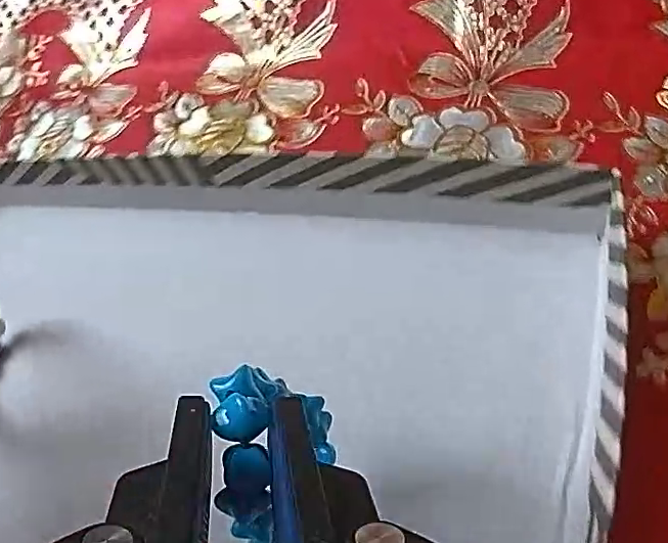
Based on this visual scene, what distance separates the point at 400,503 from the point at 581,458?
0.185ft

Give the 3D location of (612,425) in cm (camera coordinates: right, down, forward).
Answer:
(7.4, 4.0, 15.0)

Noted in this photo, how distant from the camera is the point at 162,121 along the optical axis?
11.61 inches

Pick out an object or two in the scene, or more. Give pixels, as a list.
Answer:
- blue bead bracelet [247,434]

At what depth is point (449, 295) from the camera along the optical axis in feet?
0.688

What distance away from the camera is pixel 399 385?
0.200 meters

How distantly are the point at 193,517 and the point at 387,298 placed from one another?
0.453ft

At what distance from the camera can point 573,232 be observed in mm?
204

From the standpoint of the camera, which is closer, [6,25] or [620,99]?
[620,99]

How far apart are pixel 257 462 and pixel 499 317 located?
110mm

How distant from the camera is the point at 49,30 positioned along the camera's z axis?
1.131ft

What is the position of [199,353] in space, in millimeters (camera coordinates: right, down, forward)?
(-48, 30, 225)

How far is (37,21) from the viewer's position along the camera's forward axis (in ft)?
1.155

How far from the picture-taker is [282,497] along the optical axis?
94 millimetres

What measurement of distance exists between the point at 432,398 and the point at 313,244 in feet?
0.243

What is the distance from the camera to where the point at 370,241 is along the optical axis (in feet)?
0.747

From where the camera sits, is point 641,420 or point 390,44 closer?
point 641,420

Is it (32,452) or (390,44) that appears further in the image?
(390,44)
